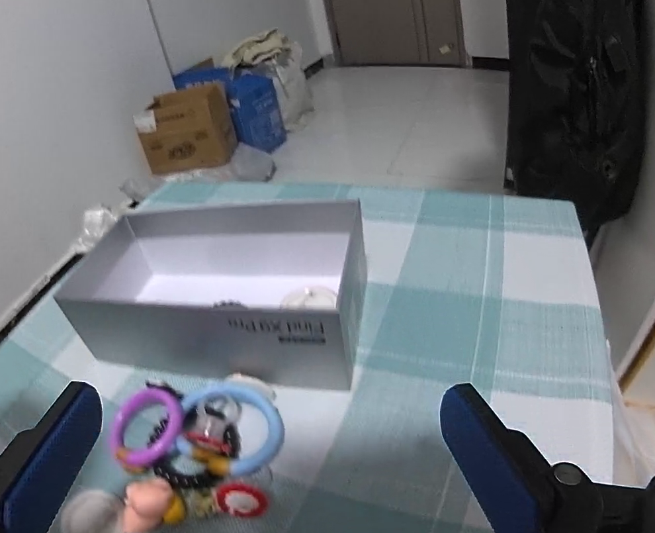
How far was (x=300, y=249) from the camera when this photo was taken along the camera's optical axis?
0.276 meters

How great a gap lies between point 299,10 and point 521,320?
239.4 centimetres

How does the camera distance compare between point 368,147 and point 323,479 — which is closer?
point 323,479

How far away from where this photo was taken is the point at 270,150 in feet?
4.815

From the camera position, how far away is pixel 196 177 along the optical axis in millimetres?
1139

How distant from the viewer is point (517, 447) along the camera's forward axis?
0.246 ft

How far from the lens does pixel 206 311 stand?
0.619 feet

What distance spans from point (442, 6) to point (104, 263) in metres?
2.407

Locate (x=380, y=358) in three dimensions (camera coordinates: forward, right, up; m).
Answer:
(0.228, 0.031, -0.052)

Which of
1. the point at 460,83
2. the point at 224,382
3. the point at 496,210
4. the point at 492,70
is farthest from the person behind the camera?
the point at 492,70

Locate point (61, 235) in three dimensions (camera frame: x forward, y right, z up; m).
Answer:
(0.971, -0.746, 0.090)

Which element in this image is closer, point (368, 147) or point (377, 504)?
point (377, 504)

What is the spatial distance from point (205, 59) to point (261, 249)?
146.3 centimetres

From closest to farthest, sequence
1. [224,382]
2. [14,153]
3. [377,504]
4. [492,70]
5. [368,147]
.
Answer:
1. [377,504]
2. [224,382]
3. [14,153]
4. [368,147]
5. [492,70]

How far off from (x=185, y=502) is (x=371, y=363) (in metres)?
0.125

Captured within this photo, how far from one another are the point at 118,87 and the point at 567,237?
1.256 metres

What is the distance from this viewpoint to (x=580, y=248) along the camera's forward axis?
26.8 centimetres

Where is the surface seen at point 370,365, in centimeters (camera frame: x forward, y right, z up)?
(22.5, 2.5, -5.6)

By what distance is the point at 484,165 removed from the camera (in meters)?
1.229

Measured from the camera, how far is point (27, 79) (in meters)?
0.762

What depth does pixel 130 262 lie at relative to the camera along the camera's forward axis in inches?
11.37

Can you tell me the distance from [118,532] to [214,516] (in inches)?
2.06

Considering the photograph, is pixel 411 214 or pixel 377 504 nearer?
pixel 377 504
